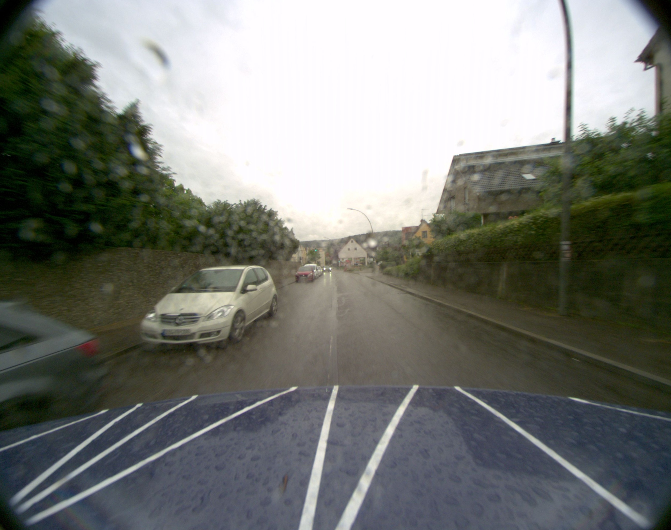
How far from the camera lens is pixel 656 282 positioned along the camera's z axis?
13.9ft

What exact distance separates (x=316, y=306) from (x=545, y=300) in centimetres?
714

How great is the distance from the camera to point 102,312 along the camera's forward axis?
6333mm

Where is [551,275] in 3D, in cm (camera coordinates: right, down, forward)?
(572, 22, 629)

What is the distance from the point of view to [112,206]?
485 cm

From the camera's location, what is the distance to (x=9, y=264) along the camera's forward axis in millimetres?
4628

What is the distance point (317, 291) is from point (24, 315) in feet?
36.2

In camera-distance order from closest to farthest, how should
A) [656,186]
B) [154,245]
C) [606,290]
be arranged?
[606,290], [656,186], [154,245]

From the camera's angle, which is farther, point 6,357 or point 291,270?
point 291,270

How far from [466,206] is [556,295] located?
1633 cm

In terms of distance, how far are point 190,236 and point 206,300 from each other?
9169 mm

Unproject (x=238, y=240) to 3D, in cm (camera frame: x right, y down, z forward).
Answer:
(-543, -152, 1293)

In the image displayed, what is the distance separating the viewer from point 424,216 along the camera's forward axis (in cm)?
4046

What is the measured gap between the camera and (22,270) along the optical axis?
4823 mm

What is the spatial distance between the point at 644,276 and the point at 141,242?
17678mm

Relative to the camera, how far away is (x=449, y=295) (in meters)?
11.1

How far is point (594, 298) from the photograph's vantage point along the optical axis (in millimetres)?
5232

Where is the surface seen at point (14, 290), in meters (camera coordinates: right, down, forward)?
(-6.40, 0.45, 4.68)

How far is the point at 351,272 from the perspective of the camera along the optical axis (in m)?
44.0

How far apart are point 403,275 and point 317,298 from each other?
11026 millimetres

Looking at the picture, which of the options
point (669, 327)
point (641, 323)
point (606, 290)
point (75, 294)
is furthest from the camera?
point (75, 294)

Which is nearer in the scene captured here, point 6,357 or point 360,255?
point 6,357

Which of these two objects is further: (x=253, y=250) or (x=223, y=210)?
(x=253, y=250)
